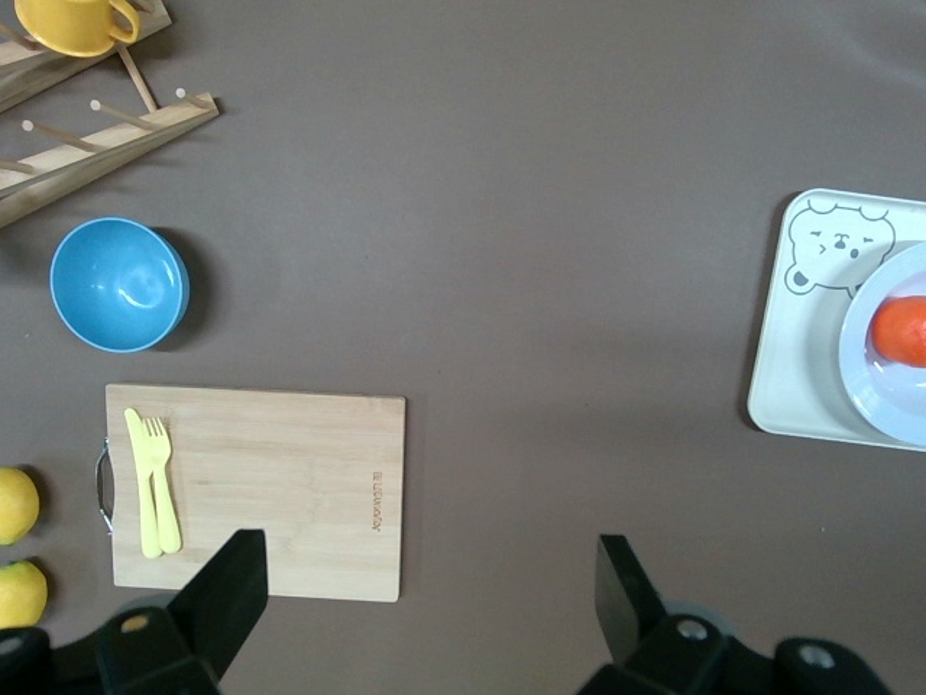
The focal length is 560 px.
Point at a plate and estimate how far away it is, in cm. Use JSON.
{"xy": [886, 390], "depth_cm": 61.8}
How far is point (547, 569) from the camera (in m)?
0.647
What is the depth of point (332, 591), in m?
0.641
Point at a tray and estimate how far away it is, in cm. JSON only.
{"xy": [841, 235], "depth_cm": 59.7}
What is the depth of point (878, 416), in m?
0.615
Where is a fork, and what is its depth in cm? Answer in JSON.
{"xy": [159, 442], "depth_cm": 61.6}
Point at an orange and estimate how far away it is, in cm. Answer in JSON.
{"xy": [899, 325], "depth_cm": 55.4}
